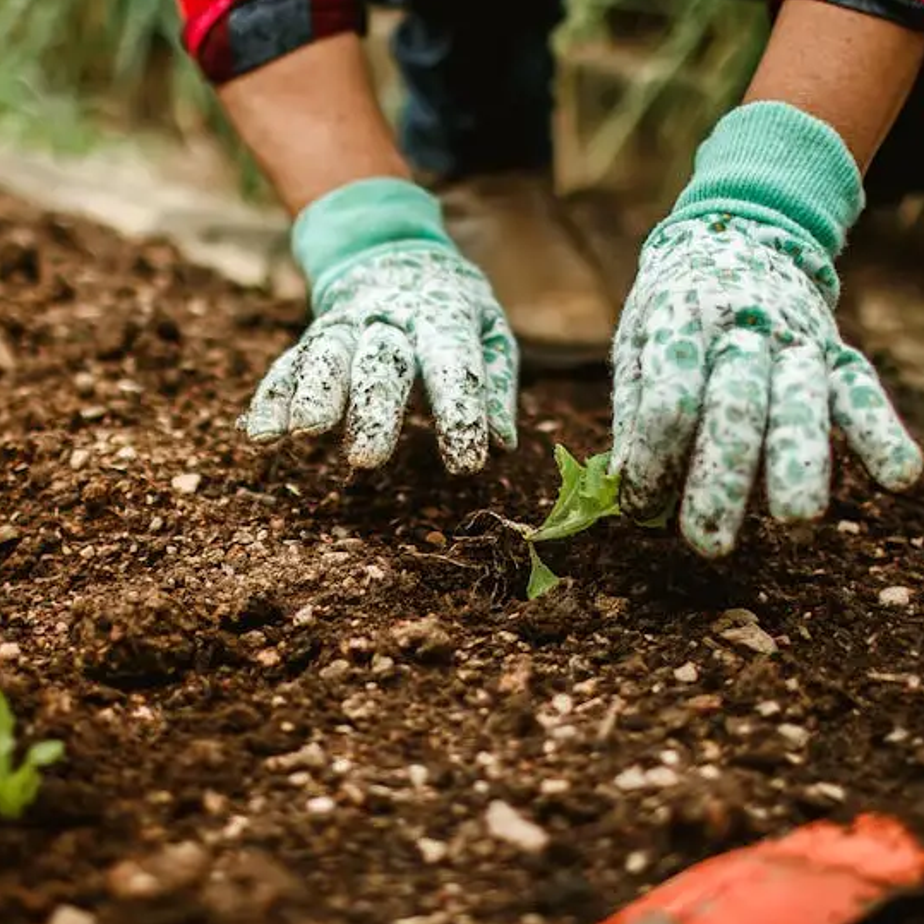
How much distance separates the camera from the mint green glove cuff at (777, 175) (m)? It's 0.980 m away.
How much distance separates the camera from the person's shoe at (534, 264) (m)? It's 1.277 m away.
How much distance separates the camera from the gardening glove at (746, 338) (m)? It's 0.931 m away.
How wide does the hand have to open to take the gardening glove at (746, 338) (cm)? That'd be about 11.2 cm.
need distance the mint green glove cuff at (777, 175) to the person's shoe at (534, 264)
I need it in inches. That's roughly 12.3 in.
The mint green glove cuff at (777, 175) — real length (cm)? I'd guess 8.1 cm.
